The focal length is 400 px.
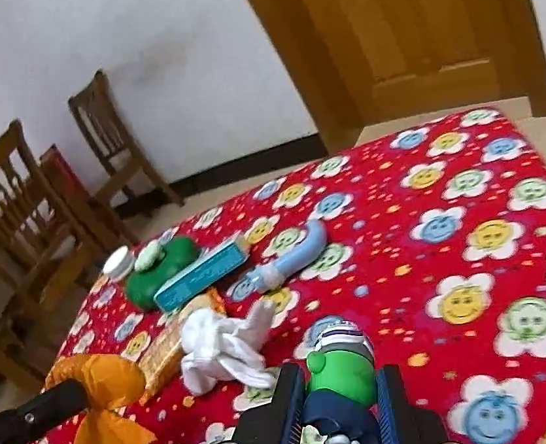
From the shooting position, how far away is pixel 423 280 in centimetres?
23.6

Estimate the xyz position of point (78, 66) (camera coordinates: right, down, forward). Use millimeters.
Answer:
(-1124, -890, 1979)

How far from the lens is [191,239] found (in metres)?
0.436

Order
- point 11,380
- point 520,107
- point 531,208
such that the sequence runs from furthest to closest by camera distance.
point 520,107
point 11,380
point 531,208

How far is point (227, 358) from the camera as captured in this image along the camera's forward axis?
23.9cm

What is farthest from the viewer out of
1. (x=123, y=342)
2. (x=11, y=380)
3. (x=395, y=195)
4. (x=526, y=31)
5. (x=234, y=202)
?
(x=11, y=380)

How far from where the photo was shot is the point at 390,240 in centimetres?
28.2

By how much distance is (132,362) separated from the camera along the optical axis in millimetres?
208

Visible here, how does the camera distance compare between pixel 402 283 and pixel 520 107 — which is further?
pixel 520 107

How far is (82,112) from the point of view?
2.177 metres

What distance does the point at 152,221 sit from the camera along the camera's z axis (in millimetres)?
2364

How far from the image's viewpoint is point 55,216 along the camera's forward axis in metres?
1.405

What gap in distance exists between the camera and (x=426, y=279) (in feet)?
0.769

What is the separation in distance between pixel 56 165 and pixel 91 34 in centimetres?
79.0

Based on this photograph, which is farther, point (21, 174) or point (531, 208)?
point (21, 174)

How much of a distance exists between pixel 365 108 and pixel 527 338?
174.8cm

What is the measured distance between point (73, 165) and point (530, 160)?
282.0cm

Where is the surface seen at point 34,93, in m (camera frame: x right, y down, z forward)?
(-1.603, -0.879, 2.244)

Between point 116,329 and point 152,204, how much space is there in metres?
2.147

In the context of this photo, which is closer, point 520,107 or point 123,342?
point 123,342

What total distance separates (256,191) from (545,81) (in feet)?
4.205

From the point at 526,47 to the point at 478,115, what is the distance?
1.118 m

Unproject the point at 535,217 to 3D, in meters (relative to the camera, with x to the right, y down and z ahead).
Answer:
(0.166, -0.007, 0.220)
